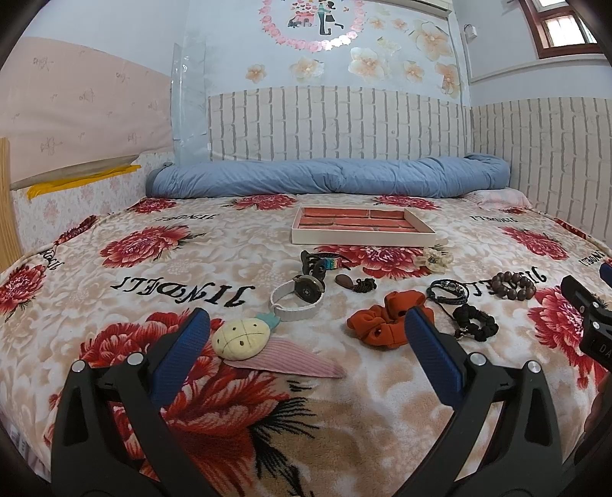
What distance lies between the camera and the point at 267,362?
19.4 cm

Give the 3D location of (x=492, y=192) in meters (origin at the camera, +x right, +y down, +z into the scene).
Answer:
(0.942, -0.257, 0.901)

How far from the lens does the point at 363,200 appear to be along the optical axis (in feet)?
3.091

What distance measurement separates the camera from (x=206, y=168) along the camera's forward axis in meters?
1.075

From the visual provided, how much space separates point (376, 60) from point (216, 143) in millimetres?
1196

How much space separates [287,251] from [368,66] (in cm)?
140.7

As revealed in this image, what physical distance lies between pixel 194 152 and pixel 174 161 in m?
0.145

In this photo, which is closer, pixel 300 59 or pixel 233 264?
pixel 233 264

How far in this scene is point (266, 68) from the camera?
1.181 m

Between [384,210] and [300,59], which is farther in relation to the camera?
[300,59]

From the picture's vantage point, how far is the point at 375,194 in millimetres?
1036

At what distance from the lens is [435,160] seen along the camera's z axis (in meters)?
1.094

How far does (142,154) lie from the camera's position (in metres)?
0.965

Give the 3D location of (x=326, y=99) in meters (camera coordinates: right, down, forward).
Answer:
(0.129, -0.888, 1.264)

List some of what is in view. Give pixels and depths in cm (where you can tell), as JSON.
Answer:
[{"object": "orange scrunchie", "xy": [386, 323], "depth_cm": 22.4}, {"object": "shallow white tray", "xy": [363, 240], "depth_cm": 49.5}, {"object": "pineapple hair clip", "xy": [267, 348], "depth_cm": 20.4}, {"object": "white watch", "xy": [296, 301]}, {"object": "rolled blue duvet", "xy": [328, 177], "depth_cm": 102.8}]

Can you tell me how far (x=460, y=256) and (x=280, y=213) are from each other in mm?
527

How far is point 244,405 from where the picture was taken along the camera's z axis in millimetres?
158
